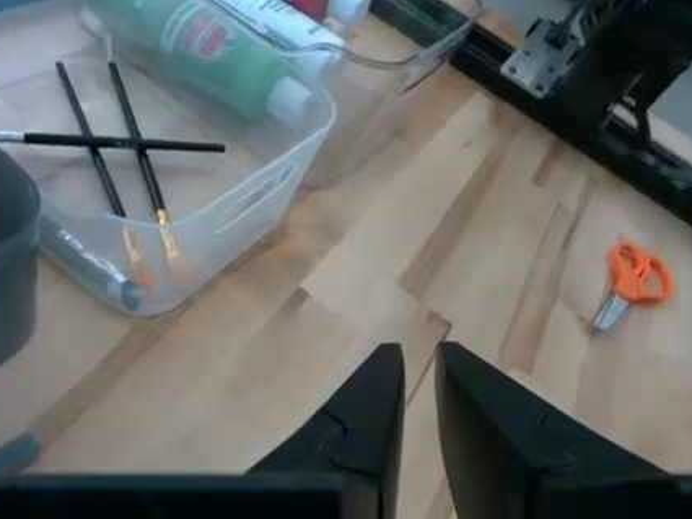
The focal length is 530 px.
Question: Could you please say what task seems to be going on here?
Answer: A gripper seems to be working over a wooden table with art supplies and scissors on it, though the exact task isn't clear.

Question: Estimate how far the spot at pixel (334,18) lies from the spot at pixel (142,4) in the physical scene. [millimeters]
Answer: 132

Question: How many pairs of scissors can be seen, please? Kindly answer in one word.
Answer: One

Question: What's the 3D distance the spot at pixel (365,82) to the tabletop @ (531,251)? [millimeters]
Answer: 183

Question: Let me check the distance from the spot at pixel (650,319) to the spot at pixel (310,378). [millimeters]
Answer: 279

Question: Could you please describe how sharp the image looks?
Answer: Somewhat soft and blurry

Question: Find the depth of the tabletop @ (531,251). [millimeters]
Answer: 394

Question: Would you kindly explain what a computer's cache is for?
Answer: A cache keeps frequently used data close at hand so the computer can get to it faster.

